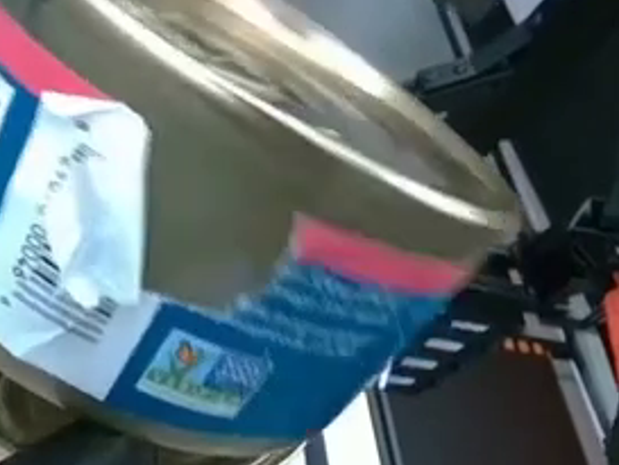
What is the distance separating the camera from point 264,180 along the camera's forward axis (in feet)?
0.253

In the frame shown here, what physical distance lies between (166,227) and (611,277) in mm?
700

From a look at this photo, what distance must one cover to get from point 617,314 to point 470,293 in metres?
1.652

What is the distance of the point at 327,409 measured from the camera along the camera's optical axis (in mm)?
102

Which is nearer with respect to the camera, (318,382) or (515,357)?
(318,382)

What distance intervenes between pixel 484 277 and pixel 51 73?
0.675 metres

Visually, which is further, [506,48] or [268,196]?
[506,48]

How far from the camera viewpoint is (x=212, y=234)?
80mm

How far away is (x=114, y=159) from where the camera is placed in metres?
0.079

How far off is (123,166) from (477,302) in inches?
26.35

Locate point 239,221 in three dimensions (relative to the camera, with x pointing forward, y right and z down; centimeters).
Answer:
(7.9, -0.8, -0.1)

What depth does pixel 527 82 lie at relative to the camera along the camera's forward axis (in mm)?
489

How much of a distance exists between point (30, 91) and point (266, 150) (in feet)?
0.087

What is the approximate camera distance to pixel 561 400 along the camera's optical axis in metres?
1.993

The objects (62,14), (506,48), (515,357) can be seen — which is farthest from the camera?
(515,357)

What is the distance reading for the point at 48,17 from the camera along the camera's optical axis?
0.252 feet

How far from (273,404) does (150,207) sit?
3.2 cm

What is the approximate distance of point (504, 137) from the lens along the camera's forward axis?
0.521 metres

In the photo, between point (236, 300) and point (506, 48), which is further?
point (506, 48)

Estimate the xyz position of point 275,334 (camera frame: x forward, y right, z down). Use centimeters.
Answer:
(8.7, -0.4, 1.2)

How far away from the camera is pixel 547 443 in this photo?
185.5 cm

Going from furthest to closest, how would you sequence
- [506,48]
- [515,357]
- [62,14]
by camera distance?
1. [515,357]
2. [506,48]
3. [62,14]

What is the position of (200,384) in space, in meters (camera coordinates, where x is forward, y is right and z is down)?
(0.090, -0.013, 0.019)
